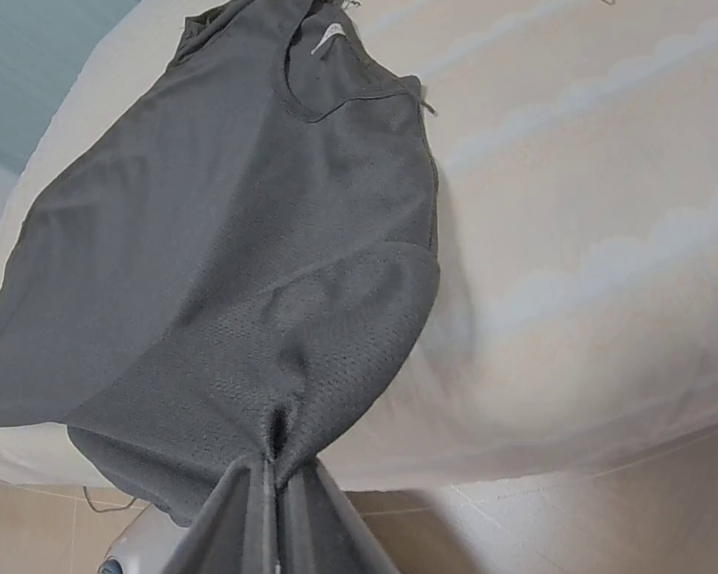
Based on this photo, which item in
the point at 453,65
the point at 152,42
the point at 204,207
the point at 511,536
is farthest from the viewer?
the point at 152,42

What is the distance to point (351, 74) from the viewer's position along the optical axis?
0.22m

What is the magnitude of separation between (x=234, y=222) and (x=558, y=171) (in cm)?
16.2

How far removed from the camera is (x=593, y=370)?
139 mm

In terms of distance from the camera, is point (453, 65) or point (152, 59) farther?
point (152, 59)

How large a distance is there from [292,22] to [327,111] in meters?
0.15

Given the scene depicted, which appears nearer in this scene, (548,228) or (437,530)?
(548,228)

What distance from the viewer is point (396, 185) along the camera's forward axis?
0.17 m

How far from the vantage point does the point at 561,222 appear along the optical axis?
0.481 feet

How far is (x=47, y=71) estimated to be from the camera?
1.34 meters

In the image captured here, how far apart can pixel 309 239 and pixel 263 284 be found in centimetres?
3.2

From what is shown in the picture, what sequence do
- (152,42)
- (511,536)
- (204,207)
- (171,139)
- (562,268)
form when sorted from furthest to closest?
(152,42) > (511,536) > (171,139) > (204,207) > (562,268)

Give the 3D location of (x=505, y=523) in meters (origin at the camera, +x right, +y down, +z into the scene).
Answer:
(0.195, 0.295, 0.449)

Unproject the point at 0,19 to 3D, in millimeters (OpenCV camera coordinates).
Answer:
(-1593, -1249, 1018)

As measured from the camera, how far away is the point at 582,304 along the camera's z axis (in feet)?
0.45

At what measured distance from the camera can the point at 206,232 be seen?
0.728 feet

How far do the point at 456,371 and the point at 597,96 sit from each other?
13.7 cm

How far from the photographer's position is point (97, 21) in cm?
122.5

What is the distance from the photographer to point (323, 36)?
0.860 feet

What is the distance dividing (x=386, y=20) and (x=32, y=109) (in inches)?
91.11

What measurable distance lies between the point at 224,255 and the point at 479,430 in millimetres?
152

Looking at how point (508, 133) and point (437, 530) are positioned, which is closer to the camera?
point (508, 133)

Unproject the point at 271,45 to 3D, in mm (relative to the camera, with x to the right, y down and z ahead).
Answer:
(-68, -211, 293)
